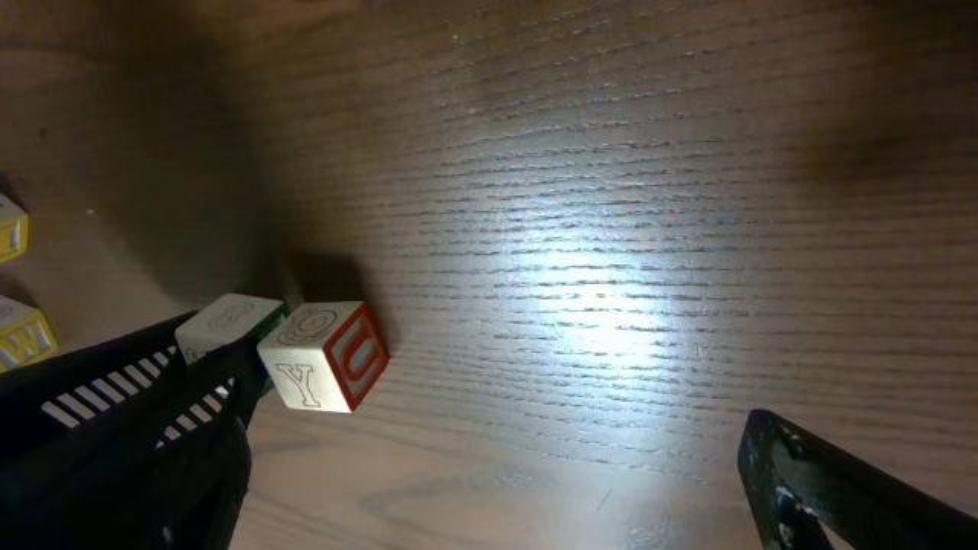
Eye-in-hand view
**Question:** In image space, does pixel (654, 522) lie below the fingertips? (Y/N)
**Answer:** Y.

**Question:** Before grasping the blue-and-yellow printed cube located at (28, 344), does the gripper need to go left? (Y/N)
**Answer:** Y.

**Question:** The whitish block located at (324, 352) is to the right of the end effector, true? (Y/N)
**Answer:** N.

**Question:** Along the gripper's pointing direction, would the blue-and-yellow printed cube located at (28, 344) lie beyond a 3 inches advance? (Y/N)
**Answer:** Y.

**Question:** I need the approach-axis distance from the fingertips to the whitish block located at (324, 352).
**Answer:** 64 millimetres.

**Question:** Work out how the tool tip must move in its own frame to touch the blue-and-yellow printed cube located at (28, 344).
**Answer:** Left: 252 millimetres / down: 77 millimetres / forward: 156 millimetres.

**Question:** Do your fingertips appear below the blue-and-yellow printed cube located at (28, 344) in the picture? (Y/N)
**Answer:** Y.

